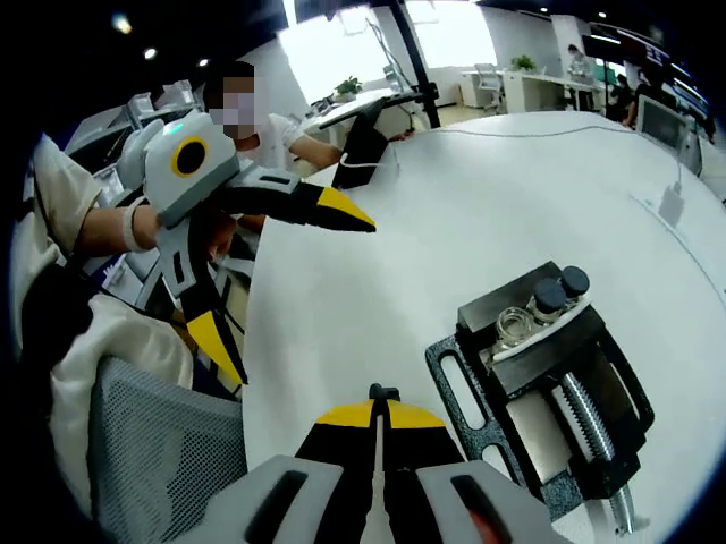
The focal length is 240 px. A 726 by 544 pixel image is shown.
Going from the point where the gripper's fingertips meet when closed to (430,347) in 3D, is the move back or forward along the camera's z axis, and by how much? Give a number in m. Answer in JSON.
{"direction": "forward", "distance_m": 0.044}

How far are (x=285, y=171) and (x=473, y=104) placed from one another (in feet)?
14.224

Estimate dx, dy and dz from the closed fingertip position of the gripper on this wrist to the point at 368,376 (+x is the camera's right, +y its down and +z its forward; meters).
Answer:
(-0.010, 0.008, 0.051)

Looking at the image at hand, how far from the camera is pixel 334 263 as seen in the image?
0.275m

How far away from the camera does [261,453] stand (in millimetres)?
154

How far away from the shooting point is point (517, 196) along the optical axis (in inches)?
9.86

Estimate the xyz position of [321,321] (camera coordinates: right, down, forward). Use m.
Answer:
(-0.053, 0.034, 0.227)

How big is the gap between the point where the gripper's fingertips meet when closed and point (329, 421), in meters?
0.051

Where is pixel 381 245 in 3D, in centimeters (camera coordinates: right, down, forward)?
(0.6, -4.7, 26.8)

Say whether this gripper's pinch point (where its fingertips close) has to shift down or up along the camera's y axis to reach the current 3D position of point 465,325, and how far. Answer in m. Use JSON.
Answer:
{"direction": "up", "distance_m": 0.039}

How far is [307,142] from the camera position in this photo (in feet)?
2.380

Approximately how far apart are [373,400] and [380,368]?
0.218ft

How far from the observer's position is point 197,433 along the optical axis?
15.3 cm

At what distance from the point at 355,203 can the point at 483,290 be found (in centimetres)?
24.4

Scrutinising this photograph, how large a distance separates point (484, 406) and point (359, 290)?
6.11 inches

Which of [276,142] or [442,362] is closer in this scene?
[442,362]

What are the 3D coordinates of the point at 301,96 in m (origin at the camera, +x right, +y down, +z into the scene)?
(-1.190, -3.018, 2.798)

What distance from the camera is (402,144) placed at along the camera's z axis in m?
0.482

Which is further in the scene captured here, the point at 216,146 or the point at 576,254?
the point at 576,254

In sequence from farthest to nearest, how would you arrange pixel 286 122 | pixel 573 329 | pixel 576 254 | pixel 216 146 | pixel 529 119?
pixel 286 122, pixel 529 119, pixel 576 254, pixel 216 146, pixel 573 329

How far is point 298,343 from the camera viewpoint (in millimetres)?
218

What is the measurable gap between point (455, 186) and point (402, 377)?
263 mm

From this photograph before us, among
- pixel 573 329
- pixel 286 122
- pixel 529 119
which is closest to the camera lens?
pixel 573 329

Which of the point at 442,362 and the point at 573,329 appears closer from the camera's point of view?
the point at 573,329

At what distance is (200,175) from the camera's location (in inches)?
4.77

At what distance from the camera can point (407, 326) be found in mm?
193

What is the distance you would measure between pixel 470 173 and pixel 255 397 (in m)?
0.395
